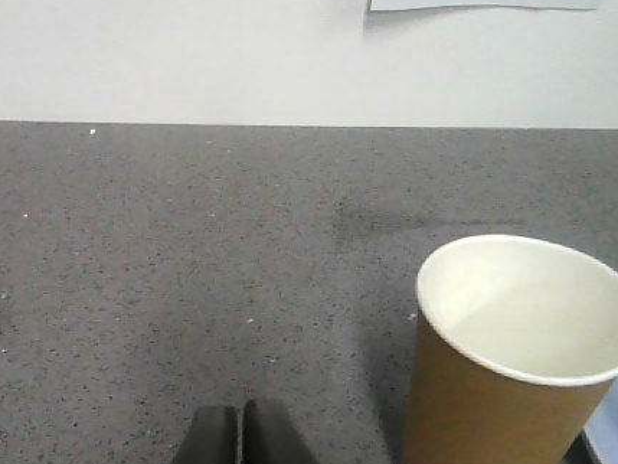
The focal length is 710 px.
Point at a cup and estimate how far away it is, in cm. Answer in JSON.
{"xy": [530, 326], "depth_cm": 32.7}
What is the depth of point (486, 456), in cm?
29.4
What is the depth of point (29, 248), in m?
0.518
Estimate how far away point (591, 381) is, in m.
0.253
